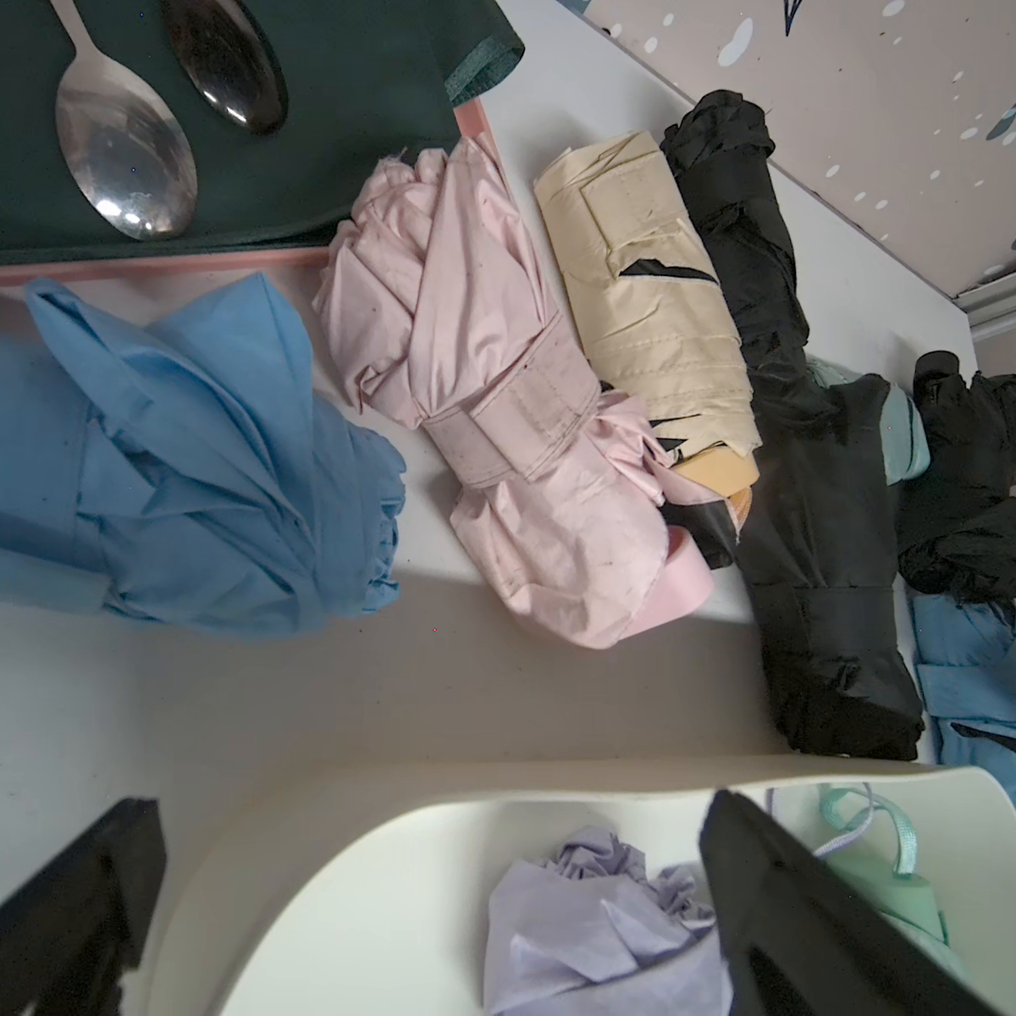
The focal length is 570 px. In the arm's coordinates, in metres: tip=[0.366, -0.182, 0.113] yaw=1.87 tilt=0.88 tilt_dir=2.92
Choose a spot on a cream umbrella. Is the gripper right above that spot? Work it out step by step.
Cream umbrella: pixel (643, 291)
Going straight down, the gripper lands at: (269, 746)
Gap right in the image ≈ 0.143 m
Gap up in the image ≈ 0.173 m
Image right, in the arm's axes = (cos(yaw), sin(yaw)) = (cos(1.87), sin(1.87)) = (-0.295, 0.956)
Image up, in the arm's axes = (-sin(yaw), cos(yaw)) = (-0.956, -0.295)
Move = gap right × image right + gap up × image up = 0.143 × (-0.295, 0.956) + 0.173 × (-0.956, -0.295) = (-0.208, 0.086) m
Goal = tip + move = (0.366, -0.182) + (-0.208, 0.086) = (0.158, -0.096) m
Distance to move = √((-0.208)² + 0.086²) = 0.225 m
Lined up (within 0.02 m)? 0.225 ≥ 0.02, so no
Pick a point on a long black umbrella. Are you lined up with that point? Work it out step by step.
Long black umbrella: pixel (810, 492)
Going straight down, the gripper lands at: (269, 746)
Gap right in the image ≈ 0.247 m
Gap up in the image ≈ 0.098 m
Image right, in the arm's axes = (cos(yaw), sin(yaw)) = (cos(1.87), sin(1.87)) = (-0.295, 0.956)
Image up, in the arm's axes = (-sin(yaw), cos(yaw)) = (-0.956, -0.295)
Move = gap right × image right + gap up × image up = 0.247 × (-0.295, 0.956) + 0.098 × (-0.956, -0.295) = (-0.167, 0.207) m
Goal = tip + move = (0.366, -0.182) + (-0.167, 0.207) = (0.199, 0.025) m
Distance to move = √((-0.167)² + 0.207²) = 0.266 m
Lined up (within 0.02 m)? 0.266 ≥ 0.02, so no
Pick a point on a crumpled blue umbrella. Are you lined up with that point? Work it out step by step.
Crumpled blue umbrella: pixel (124, 475)
Going straight down, the gripper lands at: (269, 746)
Gap right in the image ≈ -0.050 m
Gap up in the image ≈ 0.061 m
Image right, in the arm's axes = (cos(yaw), sin(yaw)) = (cos(1.87), sin(1.87)) = (-0.295, 0.956)
Image up, in the arm's axes = (-sin(yaw), cos(yaw)) = (-0.956, -0.295)
Move = gap right × image right + gap up × image up = -0.050 × (-0.295, 0.956) + 0.061 × (-0.956, -0.295) = (-0.044, -0.066) m
Goal = tip + move = (0.366, -0.182) + (-0.044, -0.066) = (0.322, -0.248) m
Distance to move = √((-0.044)² + (-0.066)²) = 0.079 m
Lined up (within 0.02 m)? 0.079 ≥ 0.02, so no
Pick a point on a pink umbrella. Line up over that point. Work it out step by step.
Pink umbrella: pixel (503, 414)
Going straight down, the gripper lands at: (269, 746)
Gap right in the image ≈ 0.055 m
Gap up in the image ≈ 0.096 m
Image right, in the arm's axes = (cos(yaw), sin(yaw)) = (cos(1.87), sin(1.87)) = (-0.295, 0.956)
Image up, in the arm's axes = (-sin(yaw), cos(yaw)) = (-0.956, -0.295)
Move = gap right × image right + gap up × image up = 0.055 × (-0.295, 0.956) + 0.096 × (-0.956, -0.295) = (-0.108, 0.024) m
Goal = tip + move = (0.366, -0.182) + (-0.108, 0.024) = (0.258, -0.158) m
Distance to move = √((-0.108)² + 0.024²) = 0.111 m
Lined up already (within 0.02 m)? 0.111 ≥ 0.02, so no
